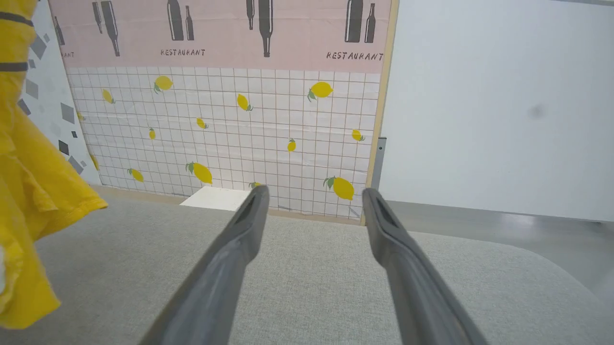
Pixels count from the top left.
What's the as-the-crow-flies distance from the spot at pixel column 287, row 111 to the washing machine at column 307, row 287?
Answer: The camera can't see the washing machine from here.
Distance between the spot at pixel column 62, row 68 and the spot at pixel column 178, row 223 please
Answer: 1048 mm
